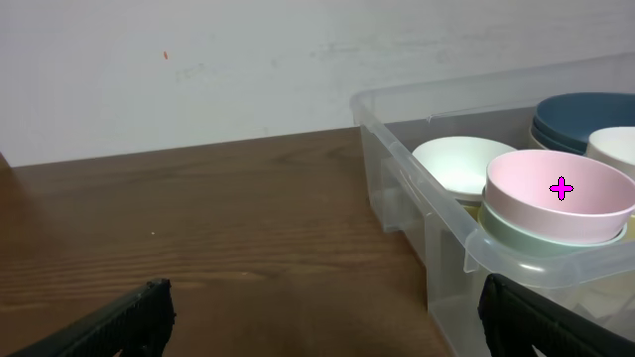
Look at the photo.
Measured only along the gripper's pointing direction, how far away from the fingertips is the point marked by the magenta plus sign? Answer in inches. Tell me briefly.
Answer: About 4in along the axis.
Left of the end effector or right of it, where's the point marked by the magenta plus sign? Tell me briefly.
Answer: Right, no doubt.
